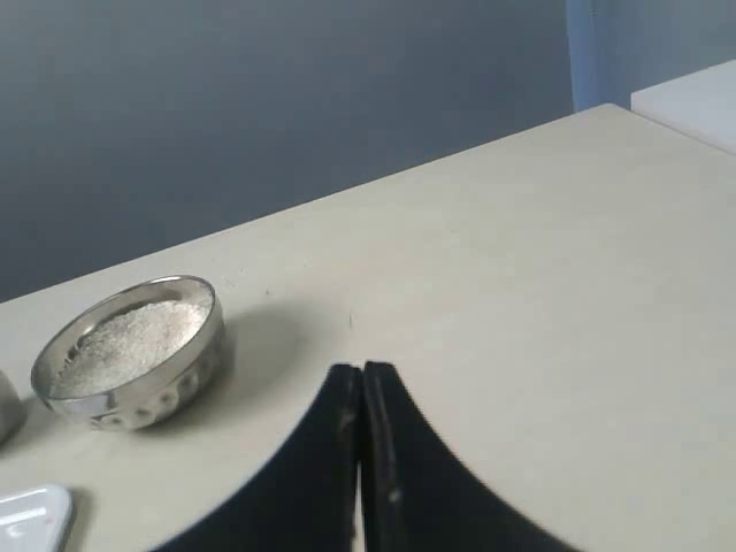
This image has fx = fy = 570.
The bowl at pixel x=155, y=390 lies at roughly 376mm from the camera.
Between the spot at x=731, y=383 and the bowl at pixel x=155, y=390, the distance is 345mm.
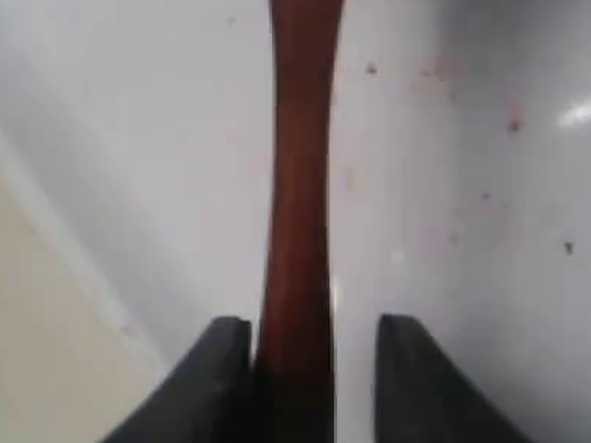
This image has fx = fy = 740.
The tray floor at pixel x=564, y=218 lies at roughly 152mm from the camera.
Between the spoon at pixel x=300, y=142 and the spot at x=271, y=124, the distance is 68mm.
